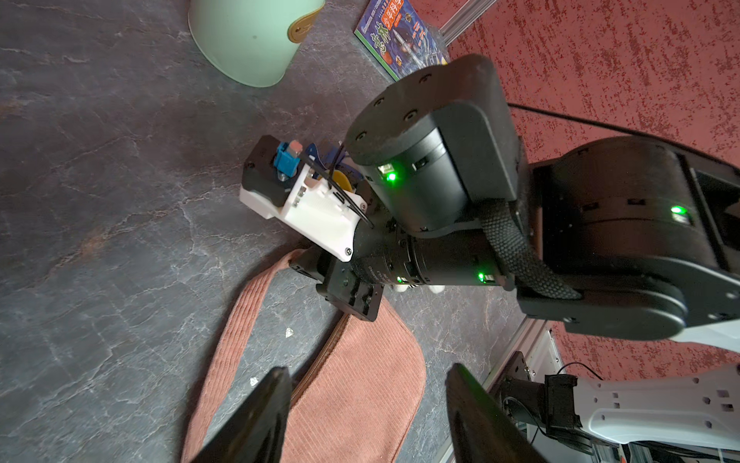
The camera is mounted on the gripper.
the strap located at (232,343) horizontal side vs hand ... Left
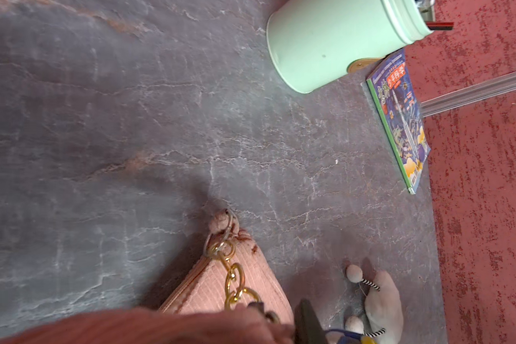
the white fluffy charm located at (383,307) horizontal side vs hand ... Right
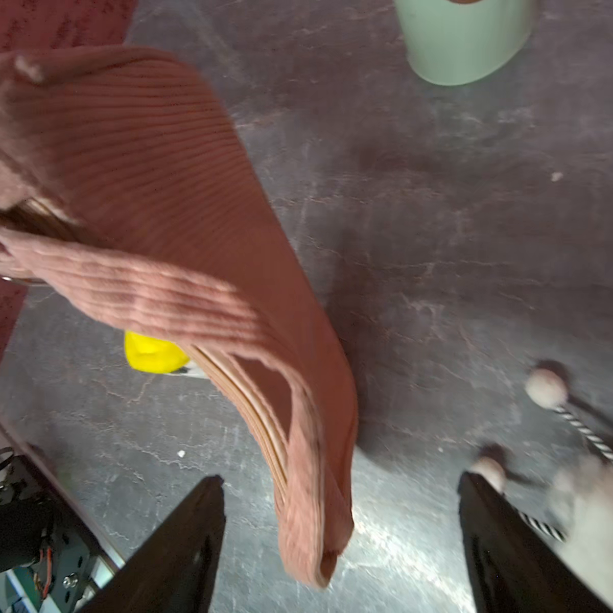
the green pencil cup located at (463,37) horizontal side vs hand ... Right
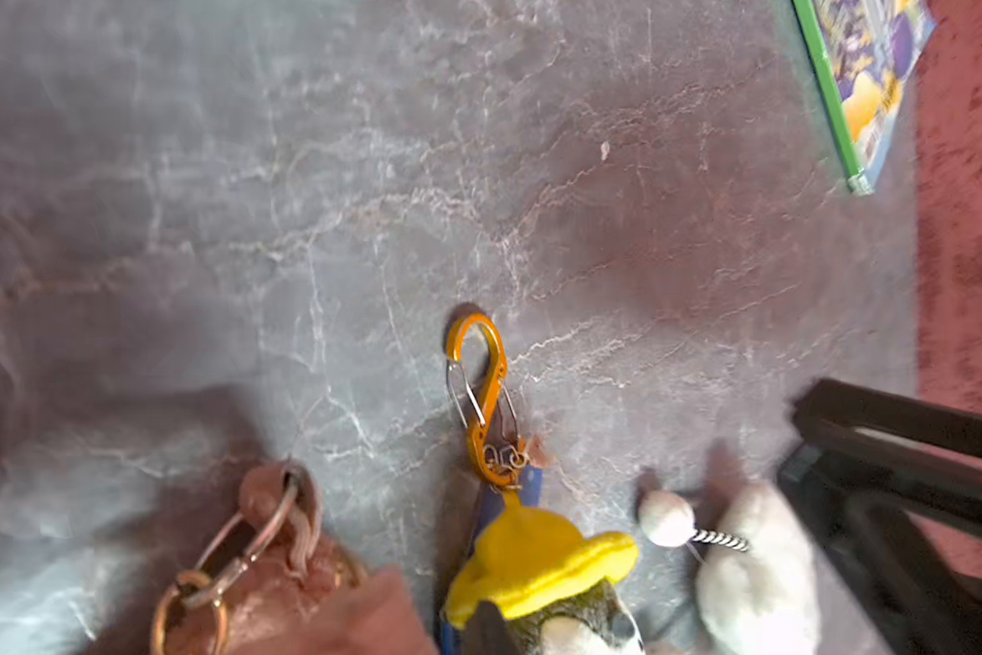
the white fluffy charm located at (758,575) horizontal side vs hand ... Right
